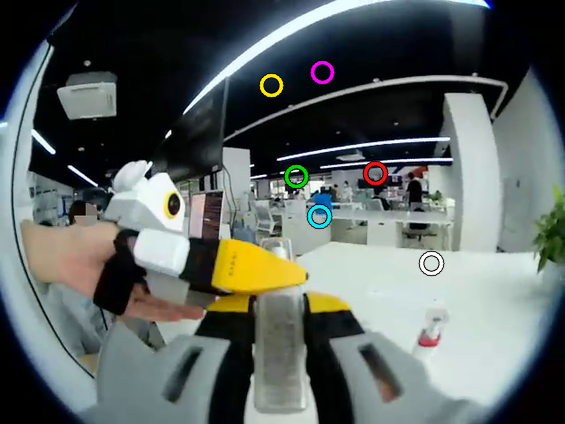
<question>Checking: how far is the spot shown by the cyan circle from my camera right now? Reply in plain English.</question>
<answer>The spot shown by the cyan circle appears at a camera distance of 2.86m.</answer>
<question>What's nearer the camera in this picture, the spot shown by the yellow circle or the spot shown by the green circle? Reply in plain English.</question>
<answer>Checking the spot shown by the yellow circle against the spot shown by the green circle, the one with less depth is the spot shown by the yellow circle.</answer>
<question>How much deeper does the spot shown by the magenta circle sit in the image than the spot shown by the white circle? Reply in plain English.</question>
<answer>The offset in depth of the spot shown by the magenta circle relative to the spot shown by the white circle is 1.33m.</answer>
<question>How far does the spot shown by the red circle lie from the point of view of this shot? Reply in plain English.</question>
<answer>The estimated depth of the spot shown by the red circle from the camera is 5.36m.</answer>
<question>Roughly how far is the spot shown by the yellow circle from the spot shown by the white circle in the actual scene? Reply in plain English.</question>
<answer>The direct distance between the spot shown by the yellow circle and the spot shown by the white circle works out to 2.90m.</answer>
